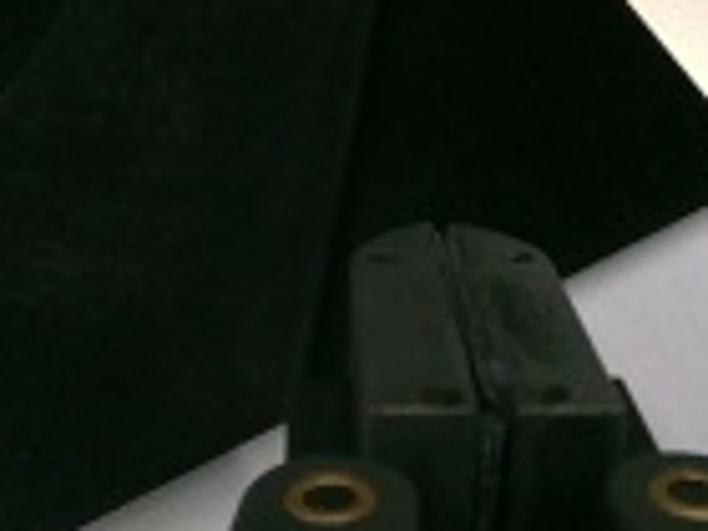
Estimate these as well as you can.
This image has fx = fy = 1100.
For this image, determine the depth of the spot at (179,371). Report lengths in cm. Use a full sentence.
The camera sees the spot at (179,371) at a depth of 16.2 cm.

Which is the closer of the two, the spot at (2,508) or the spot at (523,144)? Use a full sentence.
Between the spot at (523,144) and the spot at (2,508), the nearer to the camera turns out to be the spot at (2,508).

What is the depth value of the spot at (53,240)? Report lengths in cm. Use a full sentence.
The estimated depth of the spot at (53,240) from the camera is 17.2 cm.

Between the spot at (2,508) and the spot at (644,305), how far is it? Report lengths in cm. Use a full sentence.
Between the spot at (644,305) and the spot at (2,508), the distance is 9.8 cm.

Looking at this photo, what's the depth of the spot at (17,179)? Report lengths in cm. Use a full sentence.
The camera is separated from the spot at (17,179) by 17.7 cm.

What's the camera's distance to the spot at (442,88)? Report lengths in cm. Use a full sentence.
The camera depth at the spot at (442,88) is 18.4 cm.

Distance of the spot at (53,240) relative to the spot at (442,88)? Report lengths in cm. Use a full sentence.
The actual distance between the spot at (442,88) and the spot at (53,240) is close to 6.8 cm.

